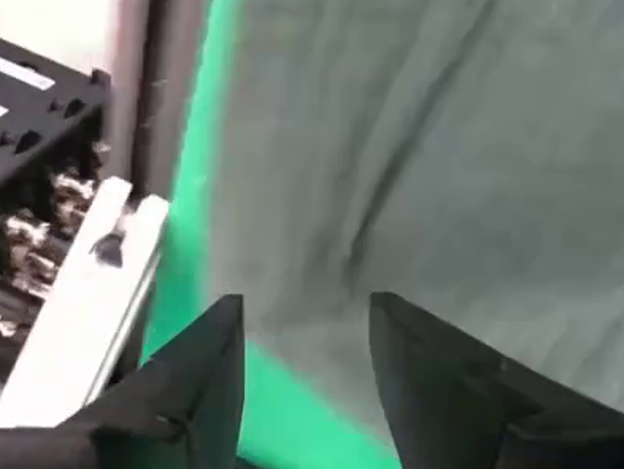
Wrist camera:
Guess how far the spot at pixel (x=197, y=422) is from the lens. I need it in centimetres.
About 5.8cm
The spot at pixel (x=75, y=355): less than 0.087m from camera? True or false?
False
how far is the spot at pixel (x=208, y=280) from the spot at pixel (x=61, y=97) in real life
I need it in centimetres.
About 23.8cm
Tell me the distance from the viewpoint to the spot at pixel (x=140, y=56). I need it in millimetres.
About 113mm
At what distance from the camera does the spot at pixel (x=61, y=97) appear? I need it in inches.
About 12.5in
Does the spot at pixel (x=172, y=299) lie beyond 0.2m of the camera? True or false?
False
